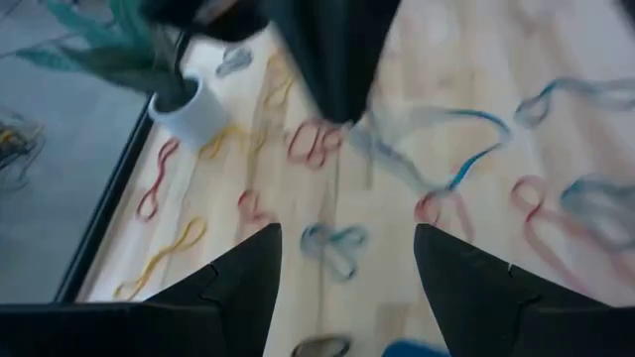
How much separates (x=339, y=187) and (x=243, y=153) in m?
0.168

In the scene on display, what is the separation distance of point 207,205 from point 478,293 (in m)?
0.422

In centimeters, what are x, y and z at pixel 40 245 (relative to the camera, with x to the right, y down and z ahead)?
(-151.4, 34.6, 171.8)

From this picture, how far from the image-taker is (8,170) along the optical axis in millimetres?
2216

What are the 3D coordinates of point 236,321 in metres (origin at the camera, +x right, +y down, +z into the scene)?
(-0.017, 0.028, 0.064)

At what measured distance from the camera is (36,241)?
5.736 feet

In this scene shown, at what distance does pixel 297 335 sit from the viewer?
12.69 inches

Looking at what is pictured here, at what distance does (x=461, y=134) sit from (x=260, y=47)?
1.353 feet

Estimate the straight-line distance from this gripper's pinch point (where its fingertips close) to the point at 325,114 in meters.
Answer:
0.045

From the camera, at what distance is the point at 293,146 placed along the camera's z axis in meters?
0.455

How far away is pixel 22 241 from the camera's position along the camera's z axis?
1.783 metres

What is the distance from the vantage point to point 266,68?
567 millimetres

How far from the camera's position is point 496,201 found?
0.330 m

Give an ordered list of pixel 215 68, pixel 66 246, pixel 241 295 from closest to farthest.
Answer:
pixel 241 295 → pixel 215 68 → pixel 66 246

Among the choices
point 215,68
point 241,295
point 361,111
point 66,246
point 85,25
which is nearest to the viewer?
point 241,295

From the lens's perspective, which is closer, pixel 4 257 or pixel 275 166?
pixel 275 166

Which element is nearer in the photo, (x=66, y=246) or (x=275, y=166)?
(x=275, y=166)

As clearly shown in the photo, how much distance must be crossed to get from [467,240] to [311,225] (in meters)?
0.170

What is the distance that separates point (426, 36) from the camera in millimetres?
488

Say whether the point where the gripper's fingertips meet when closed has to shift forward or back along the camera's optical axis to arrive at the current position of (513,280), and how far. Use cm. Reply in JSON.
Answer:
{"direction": "back", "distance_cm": 4.3}

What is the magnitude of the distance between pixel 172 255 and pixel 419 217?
0.317 metres

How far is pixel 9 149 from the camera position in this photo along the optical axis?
232.2 cm

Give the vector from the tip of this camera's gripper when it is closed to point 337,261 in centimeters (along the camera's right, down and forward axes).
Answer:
(0.9, 6.8, 23.9)

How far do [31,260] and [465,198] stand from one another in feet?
7.176

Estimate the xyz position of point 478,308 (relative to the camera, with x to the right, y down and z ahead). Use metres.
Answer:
(0.035, 0.028, 0.071)

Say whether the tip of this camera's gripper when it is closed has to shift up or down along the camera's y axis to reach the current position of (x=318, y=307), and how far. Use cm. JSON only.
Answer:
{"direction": "down", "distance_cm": 11.1}

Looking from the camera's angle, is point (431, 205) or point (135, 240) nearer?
point (431, 205)
